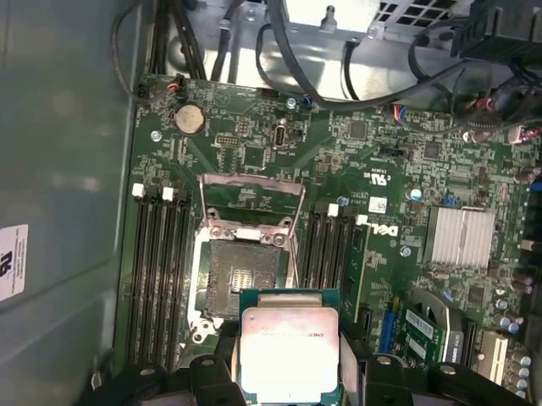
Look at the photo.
Input: So how far away from us is the printed motherboard at 255,152 in this picture?
Output: It's about 0.248 m away.
Input: what depth is the flat square cpu at 290,342 at
Output: Close to 0.142 m.
Input: Check whether the distance from the camera to pixel 124,96 is below 0.1 m.
Output: no
Input: Pixel 43,286 further away than pixel 116,74?
Output: no
Input: What is the distance between the camera and pixel 120,97?
Output: Pixel 120,97 sits about 0.219 m away.
